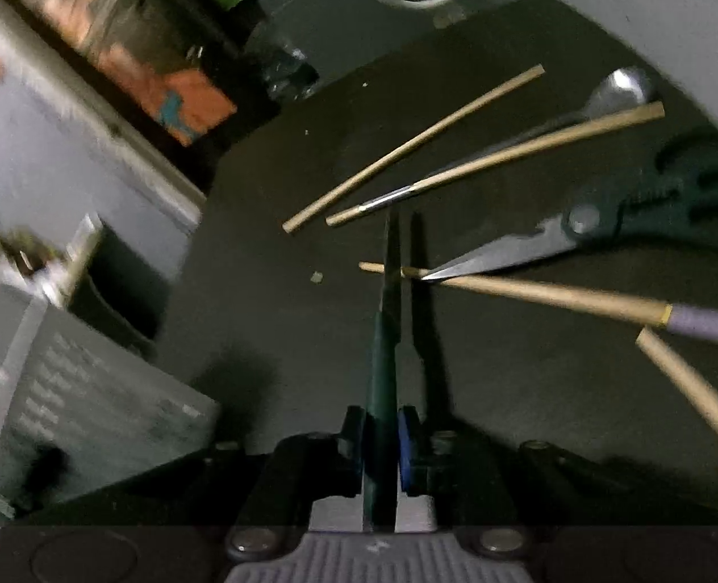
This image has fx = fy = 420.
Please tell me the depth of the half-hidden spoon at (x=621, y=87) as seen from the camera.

~216 millimeters

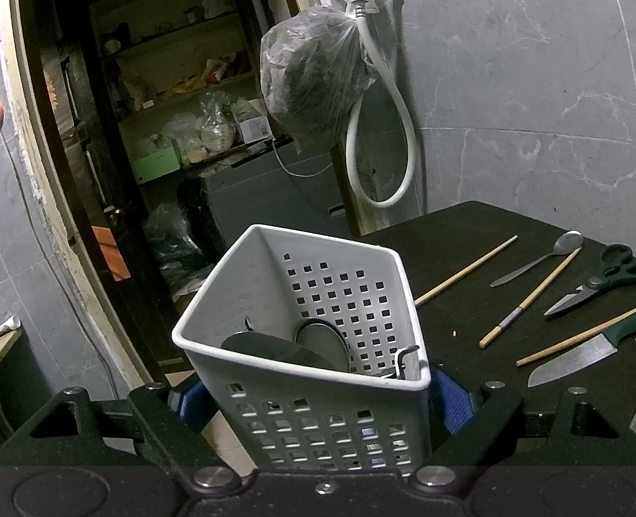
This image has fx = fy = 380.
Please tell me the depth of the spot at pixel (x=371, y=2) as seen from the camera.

~669 millimeters

